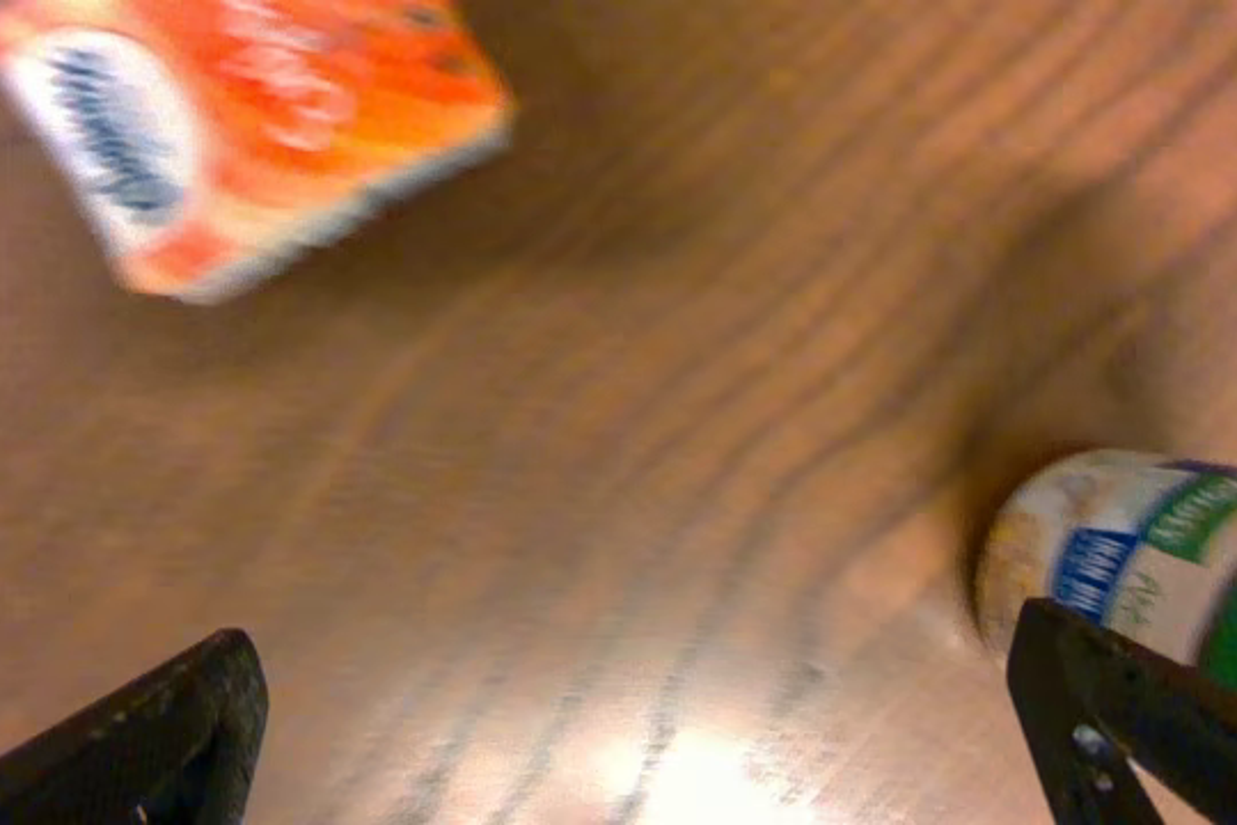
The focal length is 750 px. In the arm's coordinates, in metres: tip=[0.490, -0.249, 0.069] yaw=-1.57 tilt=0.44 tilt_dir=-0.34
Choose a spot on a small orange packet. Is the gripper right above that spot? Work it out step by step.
Small orange packet: pixel (239, 118)
Where the gripper would land: (565, 557)
Error right in the image ≈ -0.060 m
Error up in the image ≈ 0.085 m
Image right, in the arm's axes = (cos(yaw), sin(yaw)) = (cos(-1.57), sin(-1.57)) = (0.001, -1.000)
Image up, in the arm's axes = (-sin(yaw), cos(yaw)) = (1.000, 0.001)
Move = error right × image right + error up × image up = -0.060 × (0.001, -1.000) + 0.085 × (1.000, 0.001) = (0.085, 0.060) m
New position = tip + move = (0.490, -0.249) + (0.085, 0.060) = (0.575, -0.189) m
Distance to move = √(0.085² + 0.060²) = 0.104 m
Lined up (within 0.02 m)? 0.104 ≥ 0.02, so no
